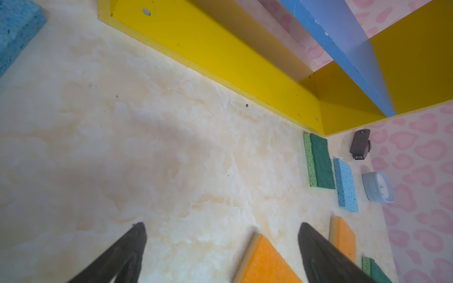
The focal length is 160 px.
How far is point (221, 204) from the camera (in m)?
0.214
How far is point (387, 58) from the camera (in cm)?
34.8
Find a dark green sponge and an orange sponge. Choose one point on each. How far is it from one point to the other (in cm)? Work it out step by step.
Dark green sponge: at (316, 150), depth ~ 36.1 cm
Orange sponge: at (342, 236), depth ~ 32.9 cm
Gap across the image ~ 16.8 cm
Depth gap = 36.1 - 32.9 = 3.2 cm
Distance = sqrt(gap across the image**2 + depth gap**2) = sqrt(16.8**2 + 3.2**2) = 17.1 cm
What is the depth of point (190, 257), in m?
0.176
